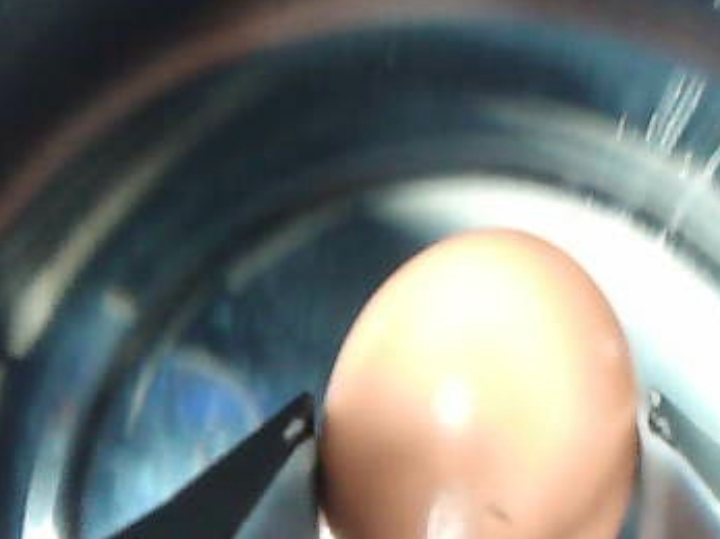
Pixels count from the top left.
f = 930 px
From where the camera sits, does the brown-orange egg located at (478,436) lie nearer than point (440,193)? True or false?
True

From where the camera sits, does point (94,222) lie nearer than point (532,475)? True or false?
False

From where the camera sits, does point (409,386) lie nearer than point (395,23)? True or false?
True

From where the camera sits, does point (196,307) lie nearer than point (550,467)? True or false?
False

